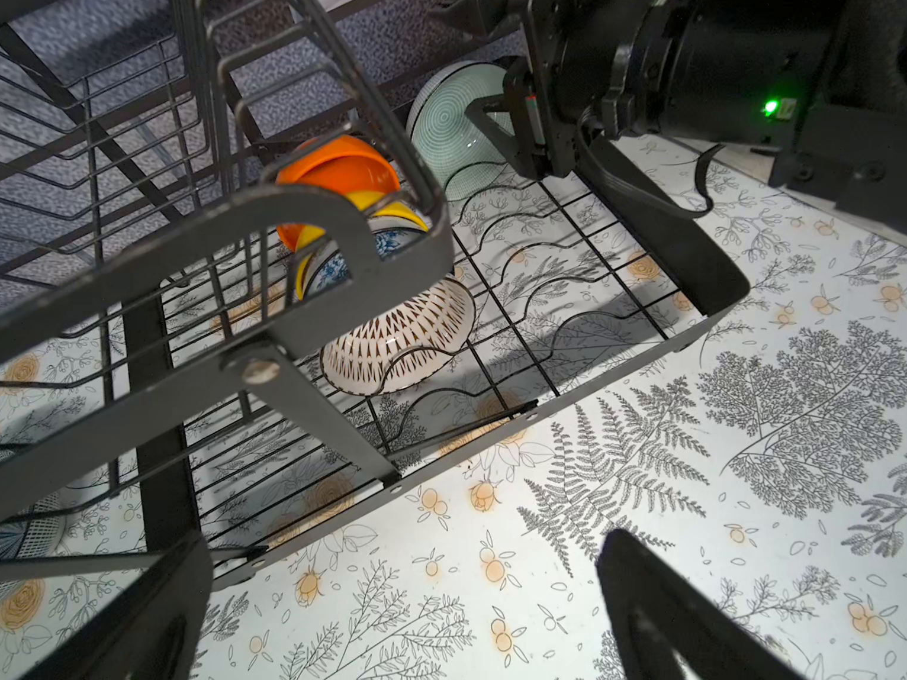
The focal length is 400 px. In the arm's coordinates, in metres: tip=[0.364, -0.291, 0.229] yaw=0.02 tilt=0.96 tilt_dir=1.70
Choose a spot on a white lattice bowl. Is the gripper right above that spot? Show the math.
White lattice bowl: pixel (398, 344)
Spot straight below the gripper: (448, 546)
Error right in the image ≈ -0.031 m
Error up in the image ≈ 0.135 m
Image right, in the arm's axes = (cos(yaw), sin(yaw)) = (cos(0.02), sin(0.02)) = (1.000, 0.020)
Image up, in the arm's axes = (-sin(yaw), cos(yaw)) = (-0.020, 1.000)
Move = error right * image right + error up * image up = -0.031 * (1.000, 0.020) + 0.135 * (-0.020, 1.000) = (-0.034, 0.134) m
Goal = tip + move = (0.364, -0.291) + (-0.034, 0.134) = (0.330, -0.157) m
Length of the move = sqrt((-0.034)^2 + 0.134^2) = 0.138 m
Lined up (within 0.02 m)? 0.138 >= 0.02, so no
